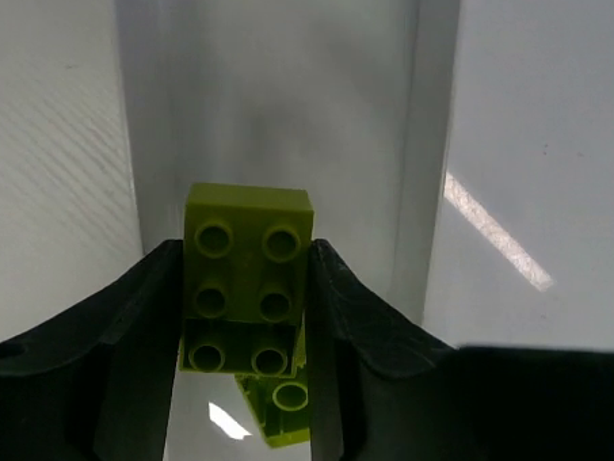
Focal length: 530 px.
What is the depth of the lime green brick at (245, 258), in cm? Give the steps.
Real size: about 4.9 cm
Opposite edges: (237, 372), (251, 188)
Size in the image = sqrt((251 - 237)^2 + (372 - 188)^2) = 185 px
Distance = focal length * real size / size in the image = 530 * 4.9 / 185 = 14.0 cm
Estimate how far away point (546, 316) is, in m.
0.194
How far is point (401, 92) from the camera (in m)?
0.164
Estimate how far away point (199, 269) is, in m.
0.133
